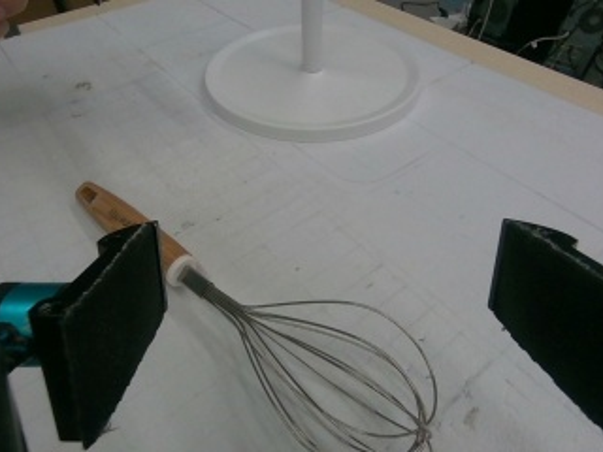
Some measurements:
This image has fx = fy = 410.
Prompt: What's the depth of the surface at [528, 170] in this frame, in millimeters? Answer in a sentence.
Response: The z-distance from the camera to the surface at [528, 170] is 311 mm.

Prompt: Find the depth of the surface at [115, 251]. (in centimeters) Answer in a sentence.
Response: The surface at [115, 251] sits 7.8 cm from the camera.

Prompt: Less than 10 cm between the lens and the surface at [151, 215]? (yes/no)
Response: No.

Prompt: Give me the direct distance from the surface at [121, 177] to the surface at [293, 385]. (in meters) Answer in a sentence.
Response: The Euclidean distance from the surface at [121, 177] to the surface at [293, 385] measures 0.207 m.

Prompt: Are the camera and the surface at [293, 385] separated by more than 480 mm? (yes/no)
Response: No.

